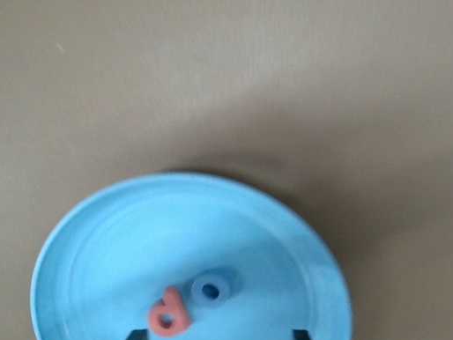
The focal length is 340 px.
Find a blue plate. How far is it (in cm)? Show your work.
Location: (147, 233)
Endpoints: (31, 297), (348, 297)
Span in pixels = 348 - 31 = 317 px
Actual span ≈ 19.0 cm
Depth = focal length * actual span / span in pixels = 340 * 19.0 / 317 = 20.4 cm
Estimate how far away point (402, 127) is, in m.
0.19
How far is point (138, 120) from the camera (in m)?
0.20
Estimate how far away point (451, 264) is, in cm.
21.1
